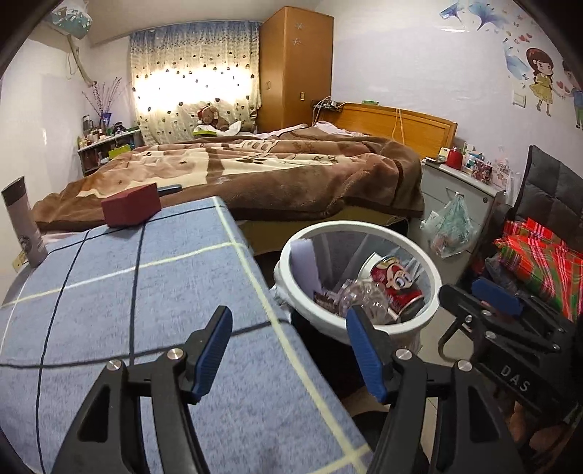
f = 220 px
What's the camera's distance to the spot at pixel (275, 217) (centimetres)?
71.7
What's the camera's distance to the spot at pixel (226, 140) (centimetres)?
151.1
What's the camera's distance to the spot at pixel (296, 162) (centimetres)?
97.2
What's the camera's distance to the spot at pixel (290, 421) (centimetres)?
14.3
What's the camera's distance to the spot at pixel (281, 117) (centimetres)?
187.3
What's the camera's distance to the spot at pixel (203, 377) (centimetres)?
7.0
